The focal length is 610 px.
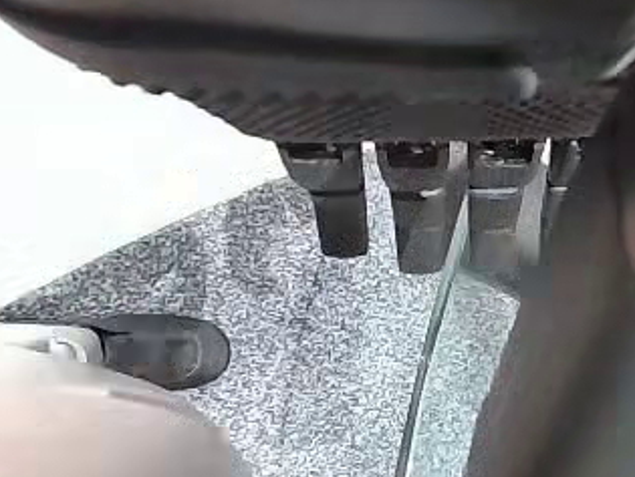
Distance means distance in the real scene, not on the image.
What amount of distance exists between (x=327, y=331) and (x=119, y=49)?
564mm

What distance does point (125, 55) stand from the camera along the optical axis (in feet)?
0.241

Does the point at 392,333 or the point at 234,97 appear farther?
the point at 392,333

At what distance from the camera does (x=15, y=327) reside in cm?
56.9

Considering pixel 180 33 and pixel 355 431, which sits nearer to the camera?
pixel 180 33

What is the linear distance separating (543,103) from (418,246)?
0.296 ft

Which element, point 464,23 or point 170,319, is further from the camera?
point 170,319

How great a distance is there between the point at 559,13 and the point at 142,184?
0.603 meters

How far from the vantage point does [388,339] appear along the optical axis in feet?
2.071

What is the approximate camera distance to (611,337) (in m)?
0.061

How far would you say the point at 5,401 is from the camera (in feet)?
0.322

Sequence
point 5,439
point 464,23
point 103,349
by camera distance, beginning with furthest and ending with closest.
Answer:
1. point 103,349
2. point 5,439
3. point 464,23

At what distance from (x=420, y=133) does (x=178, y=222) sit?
1.828 feet

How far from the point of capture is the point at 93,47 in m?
0.073

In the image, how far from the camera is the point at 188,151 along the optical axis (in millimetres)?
642

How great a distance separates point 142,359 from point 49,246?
0.135m

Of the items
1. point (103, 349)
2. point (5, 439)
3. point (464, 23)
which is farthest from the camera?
point (103, 349)

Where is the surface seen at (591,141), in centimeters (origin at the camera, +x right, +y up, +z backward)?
(3.3, 1.2, -7.0)

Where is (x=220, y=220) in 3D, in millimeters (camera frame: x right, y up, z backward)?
(-88, 16, -626)

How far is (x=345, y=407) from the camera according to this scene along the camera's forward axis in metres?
0.618

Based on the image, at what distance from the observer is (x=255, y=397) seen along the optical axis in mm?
608

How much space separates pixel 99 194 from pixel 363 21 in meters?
0.594

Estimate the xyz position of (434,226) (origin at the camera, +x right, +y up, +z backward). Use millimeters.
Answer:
(29, 3, -153)
